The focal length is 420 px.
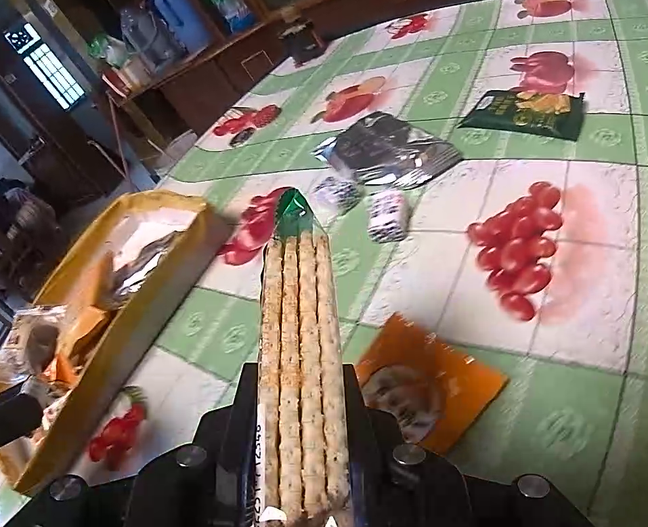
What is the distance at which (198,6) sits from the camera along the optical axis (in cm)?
136.6

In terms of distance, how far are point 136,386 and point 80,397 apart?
0.045 meters

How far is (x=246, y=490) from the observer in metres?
0.072

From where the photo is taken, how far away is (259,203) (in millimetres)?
362

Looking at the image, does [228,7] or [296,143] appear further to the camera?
[228,7]

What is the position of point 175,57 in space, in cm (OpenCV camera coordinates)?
(-63.3, -90.2, 157.3)

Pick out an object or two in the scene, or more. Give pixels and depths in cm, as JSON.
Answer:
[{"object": "orange foil packet", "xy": [426, 388], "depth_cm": 17.2}]

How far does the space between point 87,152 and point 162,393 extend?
3900mm

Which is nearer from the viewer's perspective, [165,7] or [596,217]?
[596,217]

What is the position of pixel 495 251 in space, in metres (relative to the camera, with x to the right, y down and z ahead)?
(0.092, -0.006, 0.210)

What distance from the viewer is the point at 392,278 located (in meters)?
0.234

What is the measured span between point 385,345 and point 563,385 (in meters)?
0.083

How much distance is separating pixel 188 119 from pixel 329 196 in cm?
168.2

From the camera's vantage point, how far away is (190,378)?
257 mm

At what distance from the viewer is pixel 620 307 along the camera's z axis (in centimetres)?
15.4

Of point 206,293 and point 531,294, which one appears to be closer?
point 531,294

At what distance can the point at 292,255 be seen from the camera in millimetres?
120

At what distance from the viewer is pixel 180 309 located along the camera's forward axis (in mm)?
315
